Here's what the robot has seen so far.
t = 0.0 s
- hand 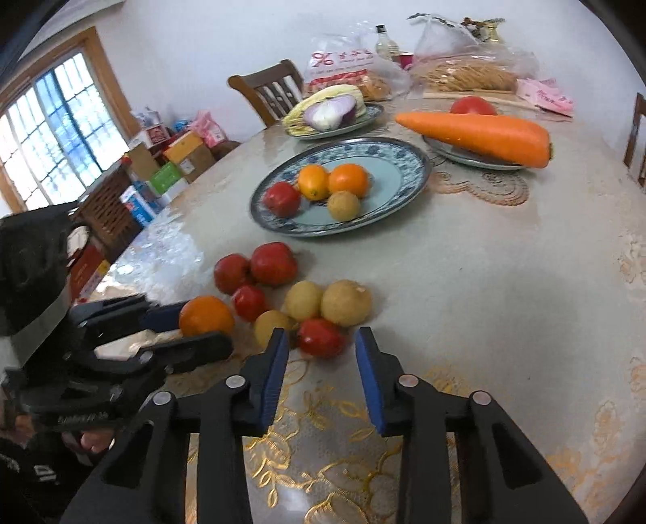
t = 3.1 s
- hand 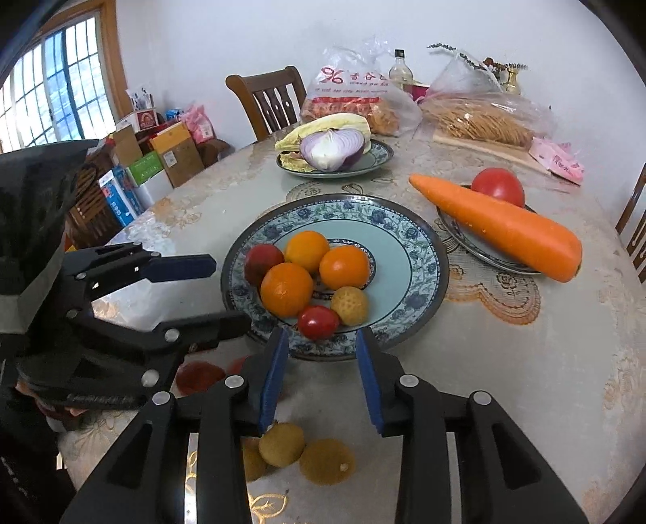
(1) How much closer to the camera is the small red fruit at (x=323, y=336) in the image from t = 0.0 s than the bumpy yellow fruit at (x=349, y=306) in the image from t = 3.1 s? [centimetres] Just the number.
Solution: 2.6
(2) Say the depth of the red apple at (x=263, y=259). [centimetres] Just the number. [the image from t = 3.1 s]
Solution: 17.2
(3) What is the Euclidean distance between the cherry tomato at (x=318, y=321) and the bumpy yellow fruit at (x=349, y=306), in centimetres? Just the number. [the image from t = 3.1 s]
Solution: 2.1
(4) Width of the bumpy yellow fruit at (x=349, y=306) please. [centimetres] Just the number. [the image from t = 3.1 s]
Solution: 2.4
